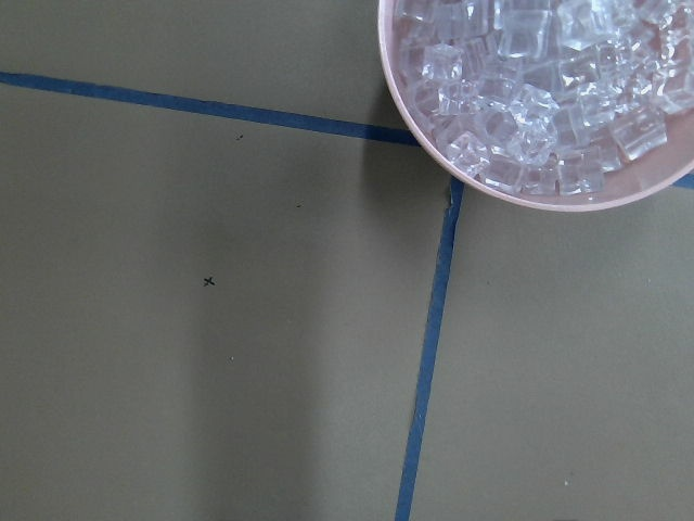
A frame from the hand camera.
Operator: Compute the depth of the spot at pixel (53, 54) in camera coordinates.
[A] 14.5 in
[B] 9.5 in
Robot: A
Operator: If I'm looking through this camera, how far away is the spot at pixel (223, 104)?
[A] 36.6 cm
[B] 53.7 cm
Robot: A
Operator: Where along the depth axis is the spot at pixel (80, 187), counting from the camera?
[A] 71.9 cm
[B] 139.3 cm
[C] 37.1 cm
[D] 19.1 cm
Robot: C
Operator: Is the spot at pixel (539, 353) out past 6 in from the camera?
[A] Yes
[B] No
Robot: A
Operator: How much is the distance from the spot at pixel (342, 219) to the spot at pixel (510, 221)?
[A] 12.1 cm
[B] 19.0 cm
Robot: A
